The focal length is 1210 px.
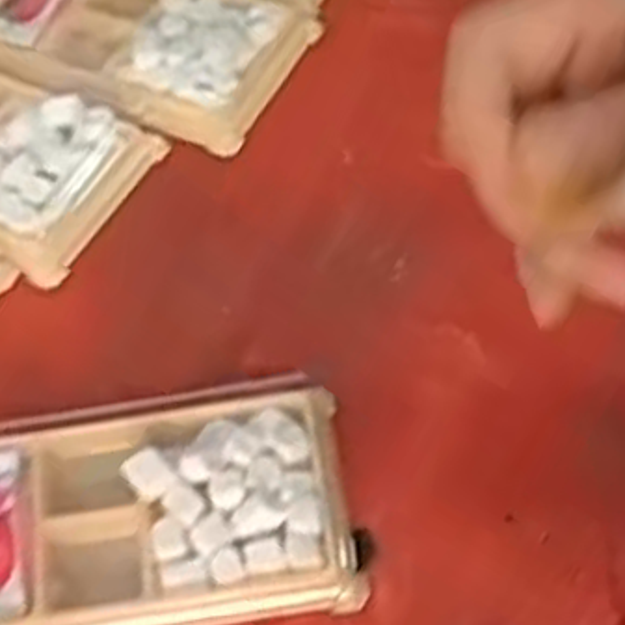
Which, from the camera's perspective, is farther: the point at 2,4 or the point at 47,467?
the point at 2,4

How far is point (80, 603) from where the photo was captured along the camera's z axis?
364 millimetres

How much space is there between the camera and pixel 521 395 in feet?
1.34

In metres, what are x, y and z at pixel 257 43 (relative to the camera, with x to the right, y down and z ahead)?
(-0.022, -0.108, 0.505)

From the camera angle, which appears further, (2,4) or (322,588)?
(2,4)

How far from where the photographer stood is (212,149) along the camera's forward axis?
0.48 metres

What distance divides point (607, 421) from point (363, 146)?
155mm

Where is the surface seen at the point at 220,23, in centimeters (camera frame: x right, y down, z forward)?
(-3.8, -11.8, 51.3)

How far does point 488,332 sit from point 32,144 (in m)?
0.19

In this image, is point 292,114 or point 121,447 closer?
point 121,447

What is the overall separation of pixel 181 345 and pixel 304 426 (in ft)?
0.21

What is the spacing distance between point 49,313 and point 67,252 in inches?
0.99

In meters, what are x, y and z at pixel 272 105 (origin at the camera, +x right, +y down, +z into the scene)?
(-0.016, -0.082, 0.496)

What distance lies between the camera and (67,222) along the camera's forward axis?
46.0 cm

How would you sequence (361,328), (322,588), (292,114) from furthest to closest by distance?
(292,114) > (361,328) > (322,588)

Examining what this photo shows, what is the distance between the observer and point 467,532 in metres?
0.38

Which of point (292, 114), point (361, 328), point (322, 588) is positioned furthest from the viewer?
point (292, 114)

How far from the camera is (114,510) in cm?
38.2

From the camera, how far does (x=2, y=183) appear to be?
18.34 inches

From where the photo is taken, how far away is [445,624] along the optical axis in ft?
1.19

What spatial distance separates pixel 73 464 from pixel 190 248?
0.342 ft

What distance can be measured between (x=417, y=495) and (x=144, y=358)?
0.11 meters

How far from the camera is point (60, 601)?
0.36 m
